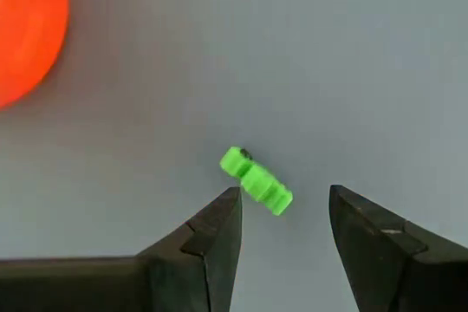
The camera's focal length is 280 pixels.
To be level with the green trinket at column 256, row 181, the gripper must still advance 0.011 meters.
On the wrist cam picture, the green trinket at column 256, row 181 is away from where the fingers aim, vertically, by 0.004 meters up.
